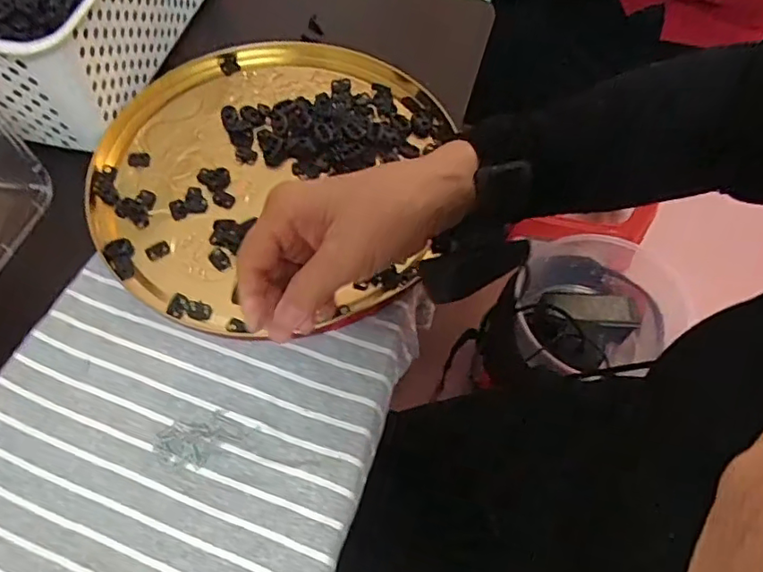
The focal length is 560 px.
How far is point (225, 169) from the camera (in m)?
0.445
